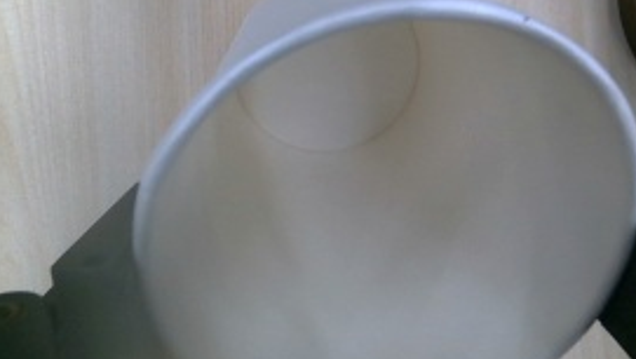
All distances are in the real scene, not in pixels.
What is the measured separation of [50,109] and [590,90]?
0.590 ft

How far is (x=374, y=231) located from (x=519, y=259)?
3.8 centimetres

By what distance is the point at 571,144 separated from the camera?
79 mm

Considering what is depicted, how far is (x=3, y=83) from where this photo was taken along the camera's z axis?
187mm

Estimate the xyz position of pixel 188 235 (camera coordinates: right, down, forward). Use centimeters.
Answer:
(-2.1, 0.9, 8.3)

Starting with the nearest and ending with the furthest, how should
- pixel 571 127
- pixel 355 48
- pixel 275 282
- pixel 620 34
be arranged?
pixel 571 127 < pixel 275 282 < pixel 355 48 < pixel 620 34

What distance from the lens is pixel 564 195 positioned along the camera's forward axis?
0.08 metres

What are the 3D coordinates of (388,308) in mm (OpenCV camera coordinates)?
(14, 25, 98)

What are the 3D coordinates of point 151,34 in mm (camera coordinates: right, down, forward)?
(-61, -53, 187)

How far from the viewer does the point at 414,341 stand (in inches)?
3.66

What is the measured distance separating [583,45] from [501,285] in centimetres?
13.5

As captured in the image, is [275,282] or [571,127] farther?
[275,282]

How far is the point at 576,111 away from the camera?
0.243 ft

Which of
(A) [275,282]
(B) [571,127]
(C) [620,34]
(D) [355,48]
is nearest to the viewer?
(B) [571,127]

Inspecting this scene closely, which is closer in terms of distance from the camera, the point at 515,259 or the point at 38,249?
the point at 515,259

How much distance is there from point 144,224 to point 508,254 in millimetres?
63

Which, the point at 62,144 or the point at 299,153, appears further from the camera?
the point at 62,144

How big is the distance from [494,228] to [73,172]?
0.500ft

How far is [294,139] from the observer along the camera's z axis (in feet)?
0.55

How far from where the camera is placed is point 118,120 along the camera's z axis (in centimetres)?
18.7

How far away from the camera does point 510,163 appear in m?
0.09

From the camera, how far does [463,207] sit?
0.345 feet

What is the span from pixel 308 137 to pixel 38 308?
0.11 meters
